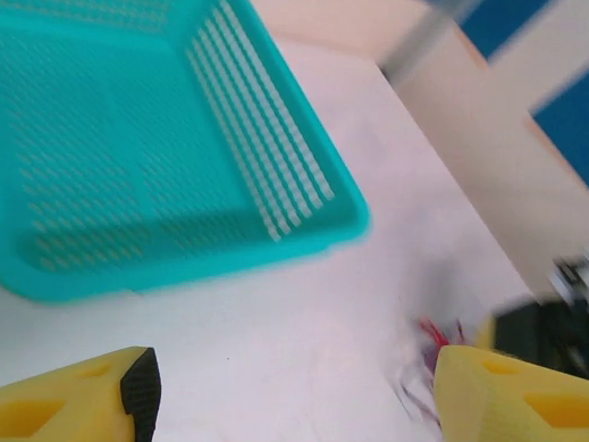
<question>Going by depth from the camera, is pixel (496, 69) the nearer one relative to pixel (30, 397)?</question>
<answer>no</answer>
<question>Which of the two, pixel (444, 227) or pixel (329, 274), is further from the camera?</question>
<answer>The more distant is pixel (444, 227).</answer>
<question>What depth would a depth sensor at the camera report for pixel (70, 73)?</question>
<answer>Roughly 400 mm.</answer>
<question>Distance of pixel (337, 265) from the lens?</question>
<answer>I'd say 460 mm.</answer>
